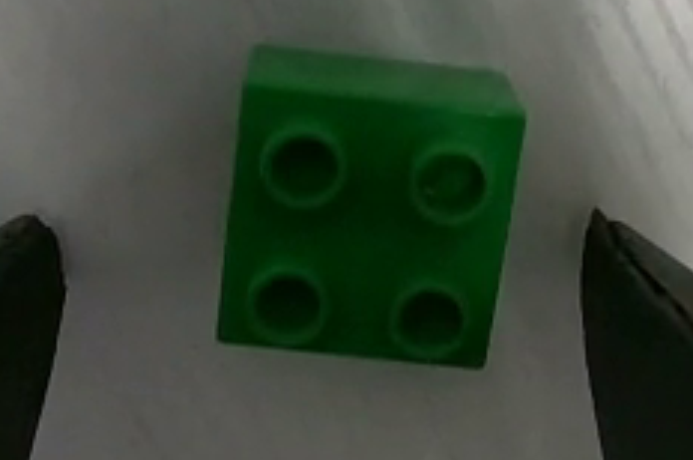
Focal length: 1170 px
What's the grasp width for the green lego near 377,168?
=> approximately 3.0 centimeters
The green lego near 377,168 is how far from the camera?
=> approximately 12.7 centimeters
